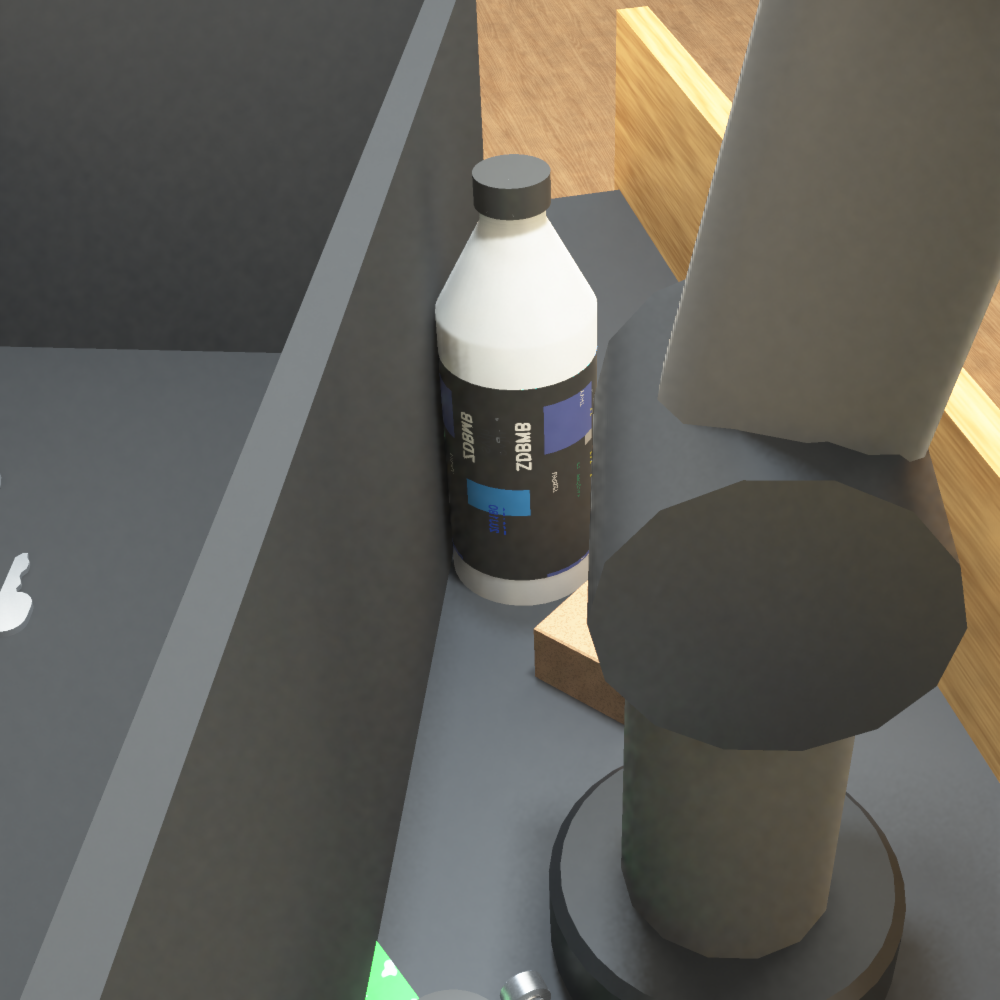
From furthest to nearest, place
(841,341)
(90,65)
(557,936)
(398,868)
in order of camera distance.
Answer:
(90,65) → (398,868) → (557,936) → (841,341)

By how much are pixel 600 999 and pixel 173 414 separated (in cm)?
42.1

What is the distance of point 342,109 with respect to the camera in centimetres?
71.9

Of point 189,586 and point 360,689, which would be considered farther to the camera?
point 360,689

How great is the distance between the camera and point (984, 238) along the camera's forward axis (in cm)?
30.6

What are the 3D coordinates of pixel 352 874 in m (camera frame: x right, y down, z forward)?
(-0.047, 0.120, 0.462)

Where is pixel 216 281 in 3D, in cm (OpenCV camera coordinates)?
(-15.4, -11.9, 78.8)

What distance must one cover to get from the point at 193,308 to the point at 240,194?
0.079 meters

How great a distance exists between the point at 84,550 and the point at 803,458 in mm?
443

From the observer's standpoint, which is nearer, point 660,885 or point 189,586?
point 189,586

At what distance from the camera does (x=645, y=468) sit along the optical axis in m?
0.350

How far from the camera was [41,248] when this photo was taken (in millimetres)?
786

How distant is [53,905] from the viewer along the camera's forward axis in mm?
524

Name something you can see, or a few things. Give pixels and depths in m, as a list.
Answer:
- bottle (517,393): 0.575 m

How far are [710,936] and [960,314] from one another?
8.88 inches

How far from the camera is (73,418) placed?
770 millimetres

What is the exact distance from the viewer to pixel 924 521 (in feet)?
1.080

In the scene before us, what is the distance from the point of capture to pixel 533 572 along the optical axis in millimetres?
633
